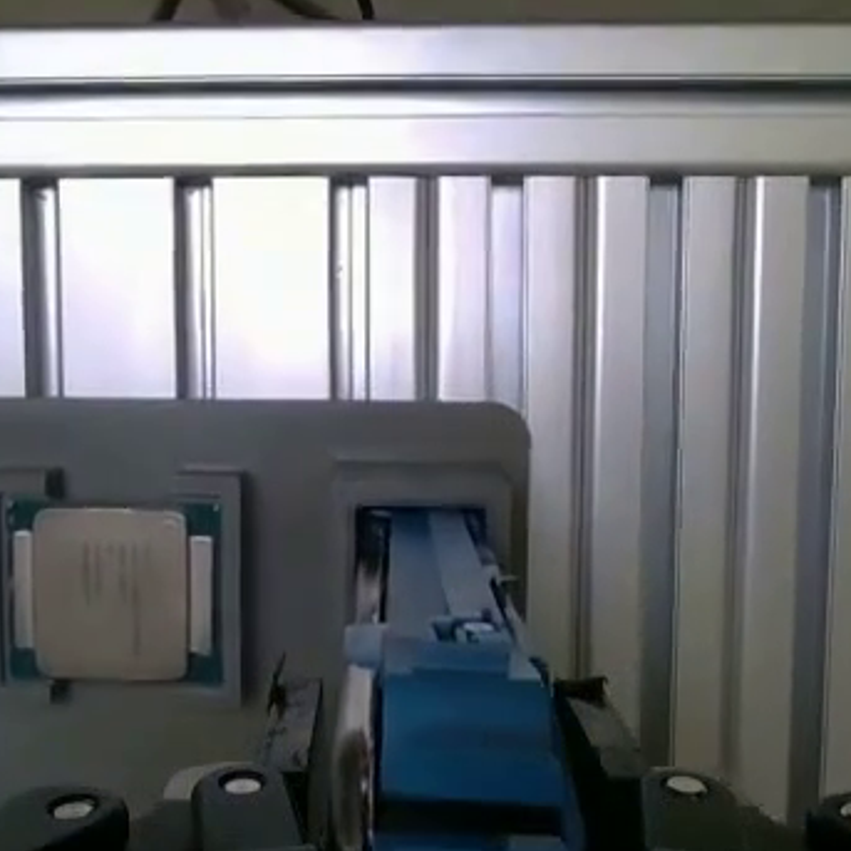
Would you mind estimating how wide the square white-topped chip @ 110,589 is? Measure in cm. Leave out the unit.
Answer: 3.6
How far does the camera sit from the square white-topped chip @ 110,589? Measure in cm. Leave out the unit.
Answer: 23.3
